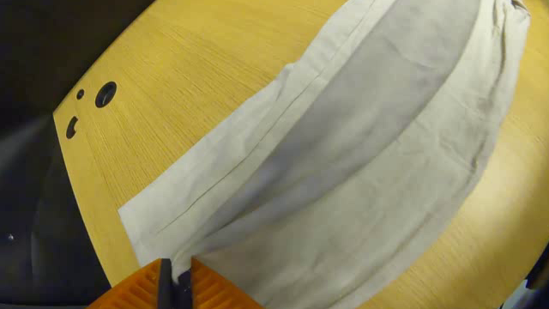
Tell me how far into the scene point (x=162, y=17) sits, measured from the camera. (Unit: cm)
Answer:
38.2 centimeters
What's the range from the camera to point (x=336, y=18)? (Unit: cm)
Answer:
25.1 centimeters
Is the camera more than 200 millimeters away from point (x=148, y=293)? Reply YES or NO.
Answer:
NO
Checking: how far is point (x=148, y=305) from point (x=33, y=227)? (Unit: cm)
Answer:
49.5 centimeters
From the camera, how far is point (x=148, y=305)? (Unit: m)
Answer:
0.084 meters
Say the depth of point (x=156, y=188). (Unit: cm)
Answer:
26.1 centimeters
